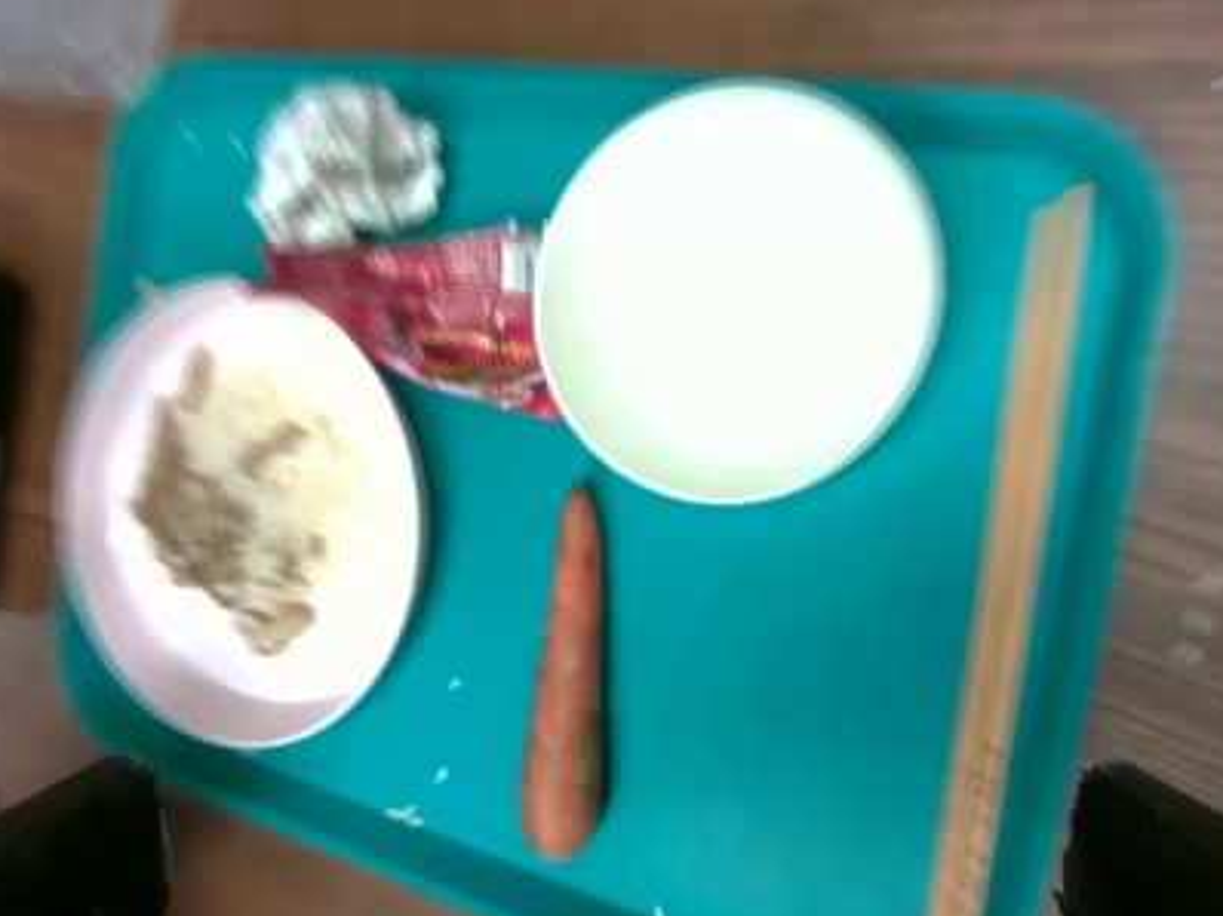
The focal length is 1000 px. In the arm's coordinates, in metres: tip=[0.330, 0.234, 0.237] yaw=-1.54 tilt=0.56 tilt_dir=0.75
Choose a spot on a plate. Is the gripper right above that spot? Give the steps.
Plate: pixel (247, 699)
Going straight down, the gripper lands at: (907, 548)
Offset right in the image ~ -0.266 m
Offset up in the image ~ -0.077 m
Image right, in the arm's axes = (cos(yaw), sin(yaw)) = (cos(-1.54), sin(-1.54)) = (0.031, -1.000)
Image up, in the arm's axes = (-sin(yaw), cos(yaw)) = (1.000, 0.031)
Move = offset right * image right + offset up * image up = -0.266 * (0.031, -1.000) + (-0.077) * (1.000, 0.031) = (-0.085, 0.264) m
Target = tip + move = (0.330, 0.234) + (-0.085, 0.264) = (0.245, 0.498) m
Distance to move = sqrt((-0.085)**2 + 0.264**2) = 0.277 m
Lined up (within 0.02 m)? 0.277 >= 0.02, so no
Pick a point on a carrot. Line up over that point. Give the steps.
Carrot: pixel (563, 794)
Going straight down, the gripper lands at: (907, 548)
Offset right in the image ~ -0.110 m
Offset up in the image ~ -0.088 m
Image right, in the arm's axes = (cos(yaw), sin(yaw)) = (cos(-1.54), sin(-1.54)) = (0.031, -1.000)
Image up, in the arm's axes = (-sin(yaw), cos(yaw)) = (1.000, 0.031)
Move = offset right * image right + offset up * image up = -0.110 * (0.031, -1.000) + (-0.088) * (1.000, 0.031) = (-0.091, 0.107) m
Target = tip + move = (0.330, 0.234) + (-0.091, 0.107) = (0.239, 0.341) m
Distance to move = sqrt((-0.091)**2 + 0.107**2) = 0.140 m
Already lined up (within 0.02 m)? 0.140 >= 0.02, so no
